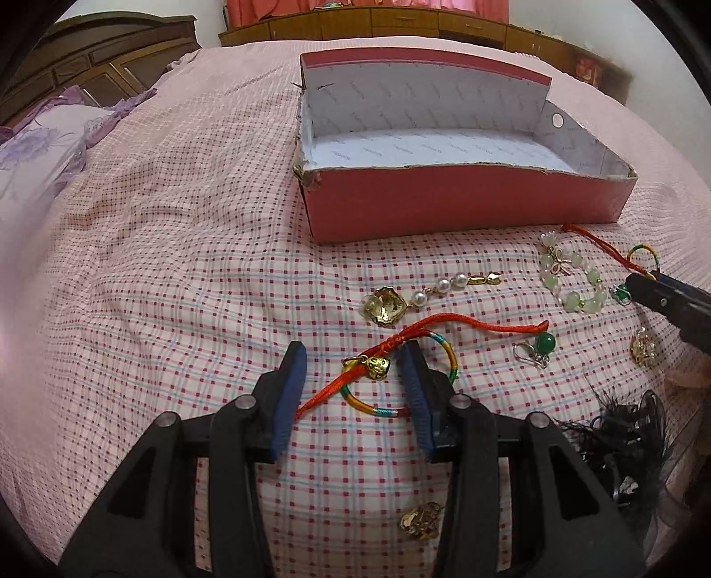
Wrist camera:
How far off is the pearl-and-gold pendant near 418,298 from whoever took this picture? Report lengths in millimetres. Reply in plain English.
The distance from the camera to the pearl-and-gold pendant near 418,298 is 120 millimeters.

What's the as-the-crow-flies distance from the pearl-and-gold pendant near 418,298 to the pink checked bed near 178,267? Report lengths in millimetres. Reply in plain English.
The direct distance between the pearl-and-gold pendant near 418,298 and the pink checked bed near 178,267 works out to 131 millimeters.

Which one is closer up, the open red cardboard box near 467,209 or pixel 219,319? Reply in plain English.
Comparing how far the open red cardboard box near 467,209 and pixel 219,319 are from the camera, the nearer is pixel 219,319.

Which of pixel 330,186 and pixel 334,129 is at the greater distance from the camera? Reply in plain English.
Checking pixel 330,186 against pixel 334,129, the farther from the camera turns out to be pixel 334,129.

How much distance lies between pixel 244,134 and the open red cardboard box near 467,209, point to point? Report lengths in millimetres. Reply in plain English.
The Euclidean distance from pixel 244,134 to the open red cardboard box near 467,209 measures 231 millimeters.

Depth check: is pixel 153,227 in front of pixel 119,298 from the camera's point of view? Answer yes or no.
no

